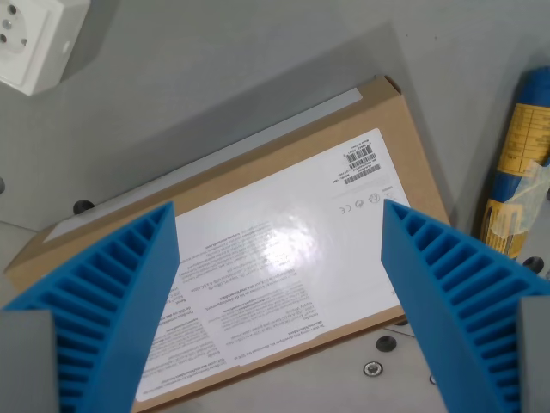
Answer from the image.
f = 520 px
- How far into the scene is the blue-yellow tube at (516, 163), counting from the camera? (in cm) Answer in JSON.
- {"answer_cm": 36.2}
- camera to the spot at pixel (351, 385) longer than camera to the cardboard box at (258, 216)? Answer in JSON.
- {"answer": true}
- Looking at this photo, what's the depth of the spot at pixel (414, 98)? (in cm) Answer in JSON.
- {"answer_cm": 36.6}
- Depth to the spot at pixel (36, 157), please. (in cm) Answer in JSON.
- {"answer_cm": 38.5}
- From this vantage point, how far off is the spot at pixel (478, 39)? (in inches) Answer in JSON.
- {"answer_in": 13.8}
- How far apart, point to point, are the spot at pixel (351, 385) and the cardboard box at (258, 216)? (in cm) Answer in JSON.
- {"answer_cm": 22.2}
